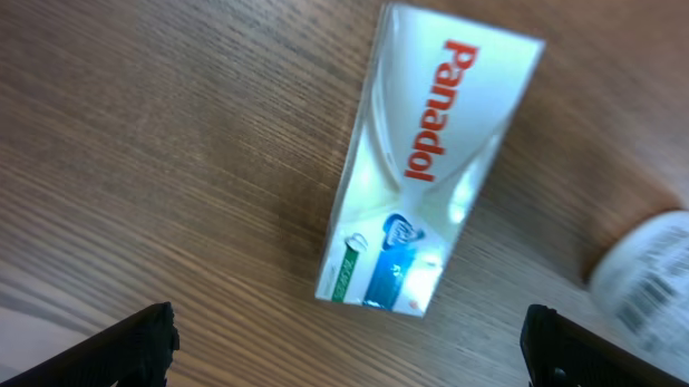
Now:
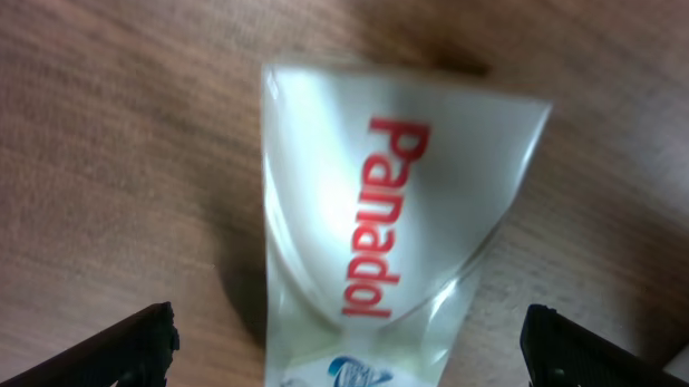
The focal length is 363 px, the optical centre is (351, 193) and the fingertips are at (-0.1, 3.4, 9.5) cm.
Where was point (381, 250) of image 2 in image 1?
[437, 128]
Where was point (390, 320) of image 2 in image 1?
[433, 184]
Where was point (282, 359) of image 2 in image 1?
[353, 214]
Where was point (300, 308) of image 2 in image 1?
[378, 169]
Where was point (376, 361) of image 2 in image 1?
[416, 221]
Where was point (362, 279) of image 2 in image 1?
[422, 149]
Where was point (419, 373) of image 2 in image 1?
[442, 232]
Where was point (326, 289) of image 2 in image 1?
[397, 154]
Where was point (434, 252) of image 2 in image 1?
[468, 133]
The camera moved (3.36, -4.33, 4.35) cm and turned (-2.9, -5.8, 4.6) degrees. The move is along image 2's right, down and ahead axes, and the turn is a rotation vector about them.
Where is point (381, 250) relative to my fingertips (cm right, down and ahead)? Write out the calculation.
In image 1: (437, 128)
Lens distortion: small
With the camera's turn undone = (437, 128) rotated by (2.9, 5.8, -4.6) degrees = (472, 98)
Shift in y = 98 - 250 = -152 px
Pixels from centre = 98 - 193 = -95 px
Depth = (focal length · move down - pixels from centre · move ahead) / shift = (363 · (-4.33) - (-95) · 4.35) / (-152) = (-1571.79 - (-413.25)) / (-152) = -1158.54 / (-152) = 7.6 cm
Right of the camera = (x - centre x) · depth / focal length = (381 - 351) · 7.6 / 363 = 0.6 cm
Down from the camera = (y - centre y) · depth / focal length = (250 - 193) · 7.6 / 363 = 1.2 cm
Offset = (right, down, depth) - fingertips = (0.6, 1.2, 7.6) - (-0.1, 3.4, 9.5) = (0.7, -2.2, -1.9) cm
Between the fingers? no
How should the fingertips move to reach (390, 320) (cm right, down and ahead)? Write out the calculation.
In image 1: (433, 184)
Lens distortion: small
With the camera's turn undone = (433, 184) rotated by (2.9, 5.8, -4.6) degrees = (471, 157)
Shift in y = 157 - 320 = -163 px
Pixels from centre = 157 - 193 = -36 px
Depth = (focal length · move down - pixels from centre · move ahead) / shift = (363 · (-4.33) - (-36) · 4.35) / (-163) = (-1571.79 - (-156.6)) / (-163) = -1415.19 / (-163) = 8.7 cm
Right of the camera = (x - centre x) · depth / focal length = (390 - 351) · 8.7 / 363 = 0.9 cm
Down from the camera = (y - centre y) · depth / focal length = (320 - 193) · 8.7 / 363 = 3.0 cm
Offset = (right, down, depth) - fingertips = (0.9, 3.0, 8.7) - (-0.1, 3.4, 9.5) = (1.0, -0.4, -0.8) cm
Between the fingers? yes
